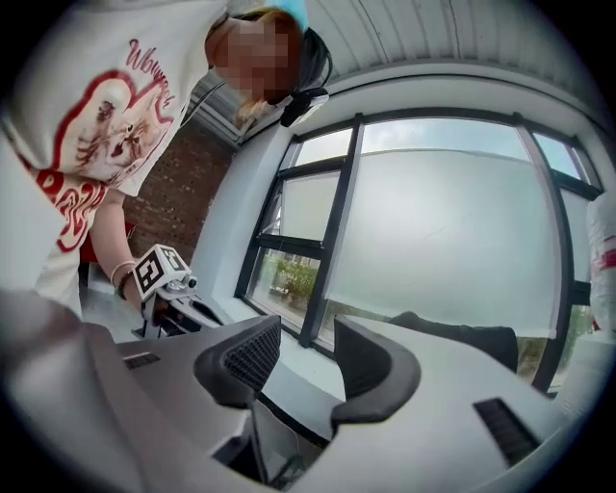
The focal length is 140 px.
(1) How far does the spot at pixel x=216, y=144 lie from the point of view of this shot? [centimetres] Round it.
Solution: 198 cm.
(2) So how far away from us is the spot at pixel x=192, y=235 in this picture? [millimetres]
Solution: 1945 mm.
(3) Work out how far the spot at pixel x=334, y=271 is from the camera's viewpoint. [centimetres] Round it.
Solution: 104 cm.
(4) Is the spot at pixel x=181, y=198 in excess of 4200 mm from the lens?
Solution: No.
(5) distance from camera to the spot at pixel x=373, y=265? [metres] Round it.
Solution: 0.92 m.
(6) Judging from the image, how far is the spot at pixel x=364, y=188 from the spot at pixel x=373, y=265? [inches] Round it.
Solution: 25 in.
